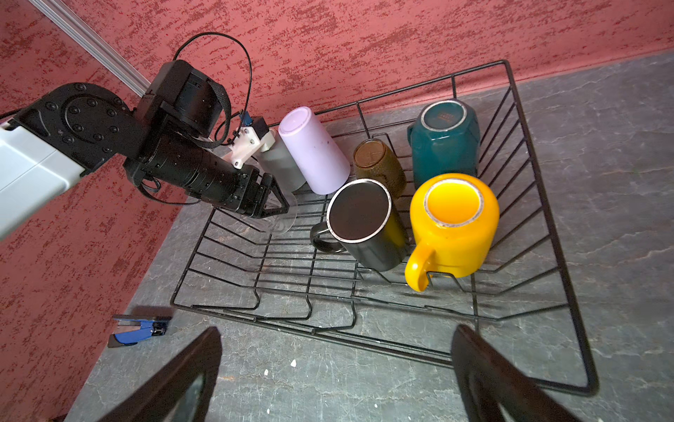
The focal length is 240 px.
From this vantage point, how far off is the grey cup seen at [281, 166] (inches)? Roughly is fine. Reply in plain English.
Answer: Somewhere near 17 in.
Tell me the distance between the camera and the spot at [363, 180]. Measure in inches. Roughly is fine. Reply in plain English.
Answer: Depth: 11 in.
Farther one, the spot at [581, 197] or the spot at [78, 254]? Reply in plain English.
Answer: My answer is the spot at [78, 254].
Tell me the distance from the viewpoint to the spot at [480, 56]. Measure in inches. Roughly is fine. Reply in plain English.
Answer: Depth: 16 in.
Can you measure the spot at [363, 180] to the grey cup seen at [281, 166] (inches)? Roughly is fine. Reply in plain English.
Answer: Around 8 in, point to point.
How far is the spot at [432, 382] from me, looking through this camera (inches)? Roughly is fine. Reply in plain English.
Answer: The depth is 11 in.
Would the spot at [105, 77] be farther from the viewpoint than the spot at [470, 287]? True or false?
Answer: true
